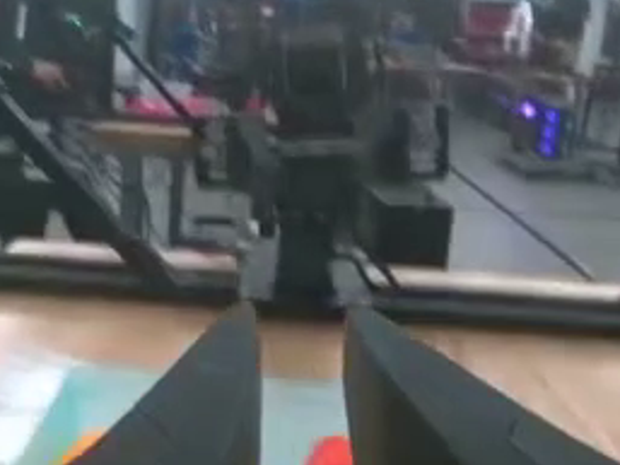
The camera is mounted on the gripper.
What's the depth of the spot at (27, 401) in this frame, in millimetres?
Around 526 mm
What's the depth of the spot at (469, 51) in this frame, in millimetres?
Around 5440 mm
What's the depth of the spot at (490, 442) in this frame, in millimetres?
Around 70 mm
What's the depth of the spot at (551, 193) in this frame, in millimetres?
Around 5376 mm
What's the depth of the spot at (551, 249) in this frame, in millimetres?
Around 4186 mm
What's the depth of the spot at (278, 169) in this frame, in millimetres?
Around 563 mm
